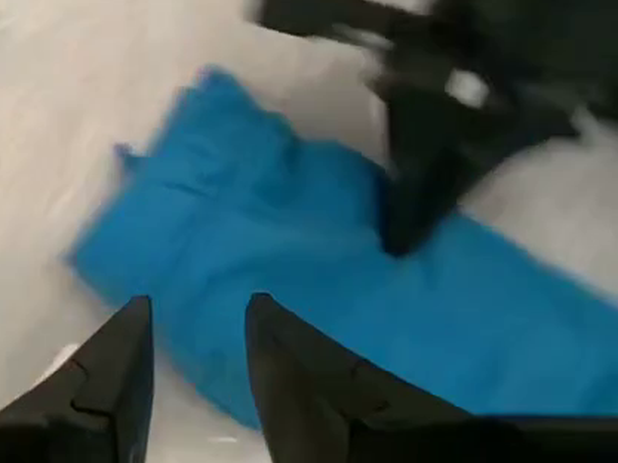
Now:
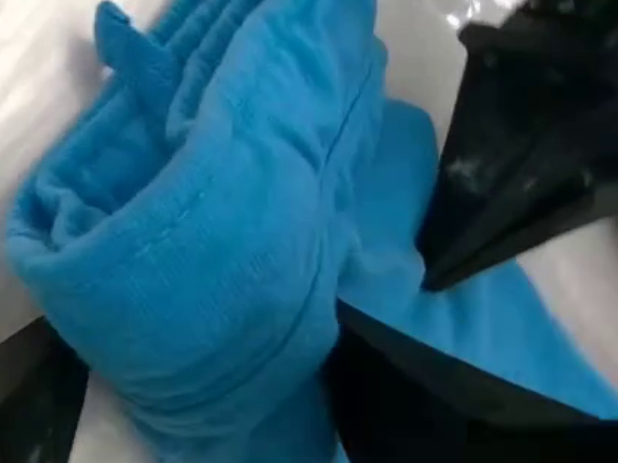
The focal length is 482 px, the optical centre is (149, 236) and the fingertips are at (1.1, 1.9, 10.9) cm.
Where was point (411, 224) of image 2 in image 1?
[354, 212]
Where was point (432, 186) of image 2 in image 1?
[370, 183]
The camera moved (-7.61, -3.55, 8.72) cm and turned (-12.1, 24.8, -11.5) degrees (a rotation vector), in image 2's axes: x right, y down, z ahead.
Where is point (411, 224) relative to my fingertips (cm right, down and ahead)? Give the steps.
Same point in image 1: (354, 212)
Lens distortion: small
With the camera's turn undone = (354, 212) rotated by (12.1, -24.8, 11.5) degrees = (148, 132)
Parallax in x = 148 - 411 = -263 px
Pixels from centre = 148 - 149 = -1 px
Depth = (focal length * move right - pixels from centre * move ahead) / parallax = (482 * (-7.61) - (-1) * 8.72) / (-263) = (-3668.02 - (-8.72)) / (-263) = -3659.3 / (-263) = 13.9 cm
Right of the camera = (x - centre x) * depth / focal length = (411 - 149) * 13.9 / 482 = 7.6 cm
Down from the camera = (y - centre y) * depth / focal length = (224 - 236) * 13.9 / 482 = -0.3 cm
From the fingertips = (right, down, depth) - fingertips = (7.6, -0.3, 13.9) - (1.1, 1.9, 10.9) = (6.5, -2.2, 3.0) cm
Would closing now pinch that exact spot? no
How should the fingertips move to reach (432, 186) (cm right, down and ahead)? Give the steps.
Same point in image 1: (370, 183)
Lens distortion: small
With the camera's turn undone = (370, 183) rotated by (12.1, -24.8, 11.5) degrees = (167, 109)
Parallax in x = 167 - 432 = -265 px
Pixels from centre = 167 - 149 = 18 px
Depth = (focal length * move right - pixels from centre * move ahead) / parallax = (482 * (-7.61) - 18 * 8.72) / (-265) = (-3668.02 - 156.96) / (-265) = -3824.98 / (-265) = 14.4 cm
Right of the camera = (x - centre x) * depth / focal length = (432 - 149) * 14.4 / 482 = 8.5 cm
Down from the camera = (y - centre y) * depth / focal length = (186 - 236) * 14.4 / 482 = -1.5 cm
From the fingertips = (right, down, depth) - fingertips = (8.5, -1.5, 14.4) - (1.1, 1.9, 10.9) = (7.4, -3.4, 3.5) cm
Would closing now pinch that exact spot? no
